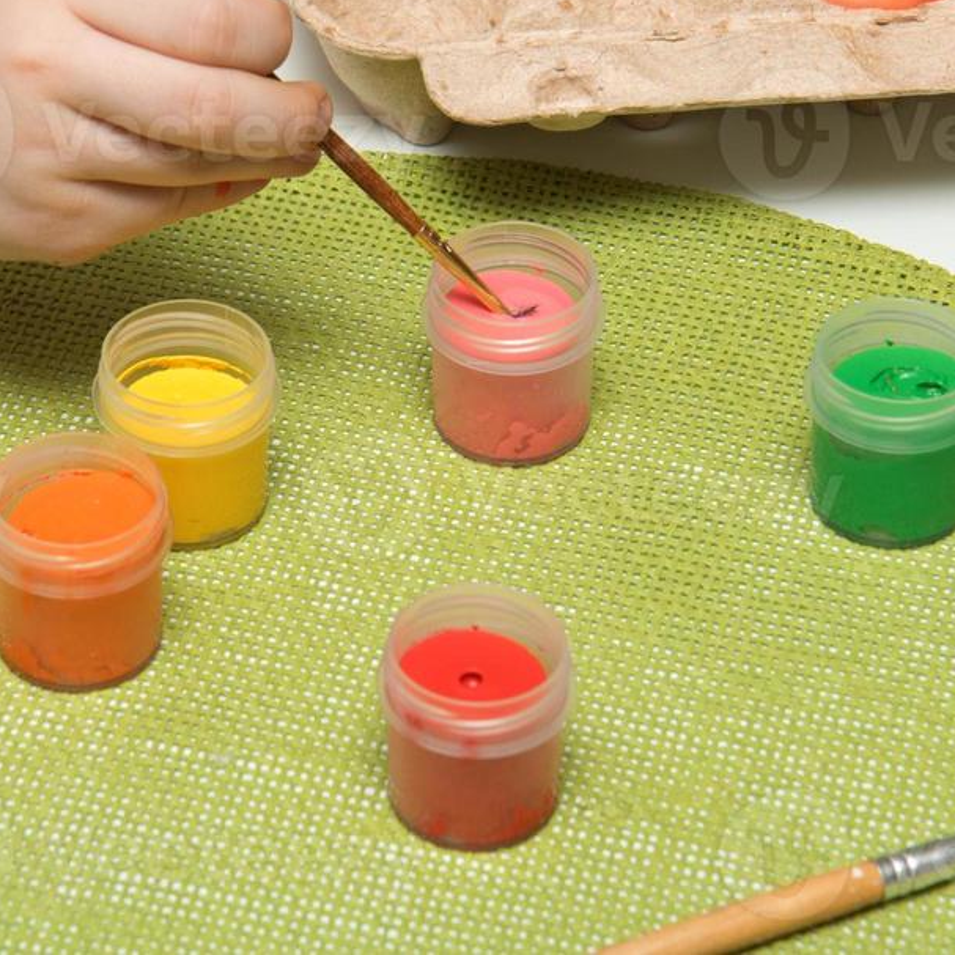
How long is the red paint jar at [475, 715], as best you can tell? A rough figure will do.
=> 5 cm.
how wide the red paint jar at [475, 715] is? A rough figure will do.
=> 3 cm.
Between the paint jar at [76, 559] and the egg carton at [702, 5], which is at greater depth?
=> The egg carton.
Depth reading at the red paint jar at [475, 715]? A rough figure will do.
=> 61 cm.
